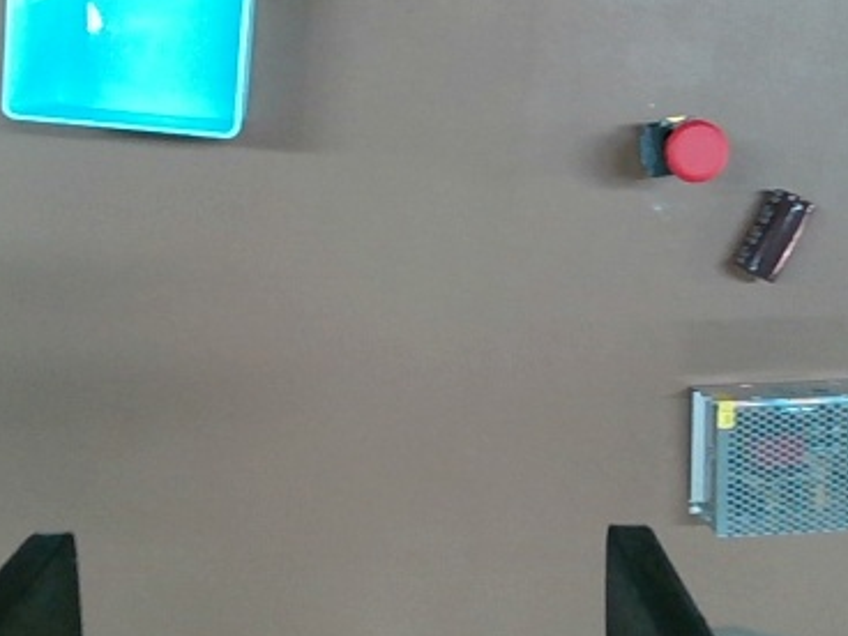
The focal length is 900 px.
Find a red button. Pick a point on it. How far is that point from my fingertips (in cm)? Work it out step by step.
Where the fingertips would meet: at (347, 550), depth: about 16.4 cm
Red button: at (697, 150), depth: about 54.7 cm
Forward = object depth - fingertip depth = 54.7 - 16.4 = 38.3 cm
Right of the fingertips: about 19.0 cm
Down from the fingertips: about -10.0 cm
Total distance = sqrt(forward^2 + right^2 + down^2) = sqrt(38.3^2 + 19.0^2 + (-10.0)^2) = 43.9 cm
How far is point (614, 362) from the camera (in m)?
0.639
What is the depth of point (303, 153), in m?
0.615
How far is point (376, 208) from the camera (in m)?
0.621
